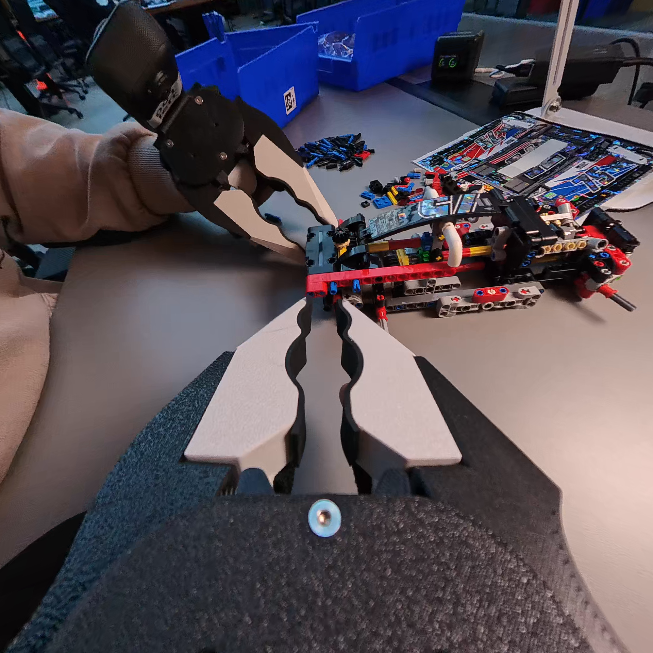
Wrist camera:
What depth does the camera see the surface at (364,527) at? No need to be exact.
approx. 2 in
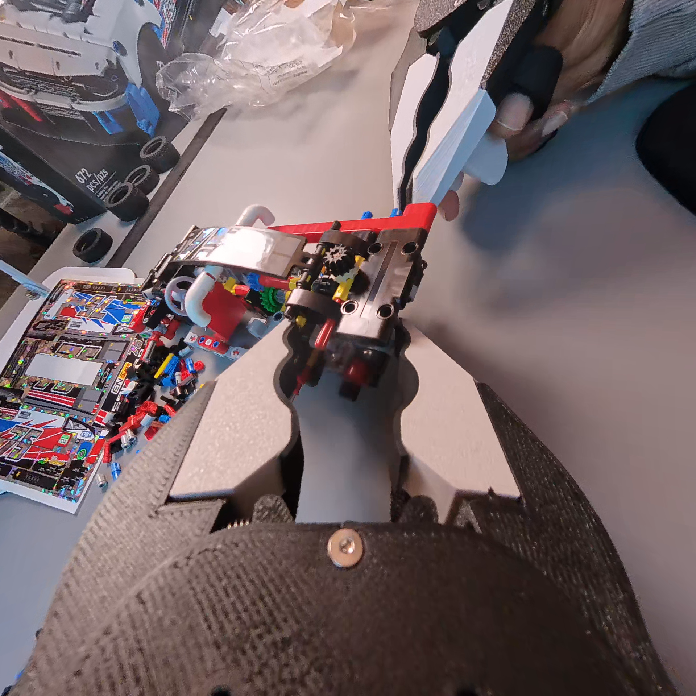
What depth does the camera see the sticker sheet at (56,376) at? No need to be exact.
approx. 11 in
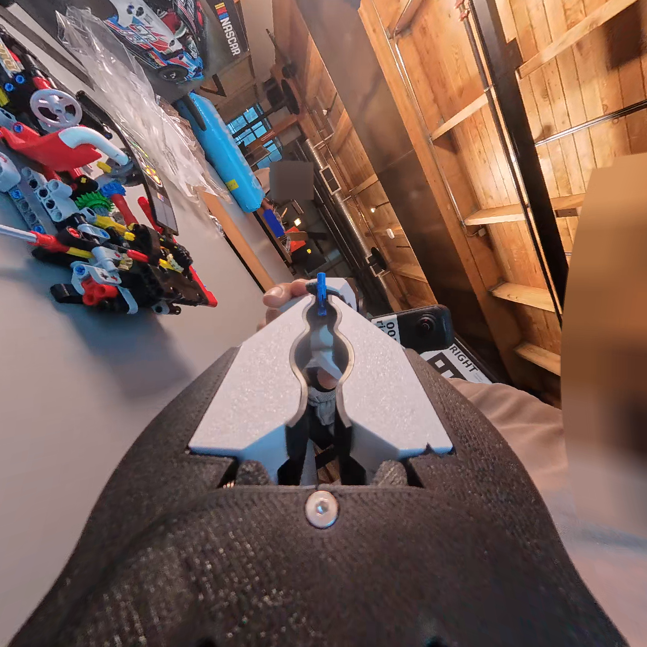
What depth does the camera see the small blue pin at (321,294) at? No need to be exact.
approx. 5 in
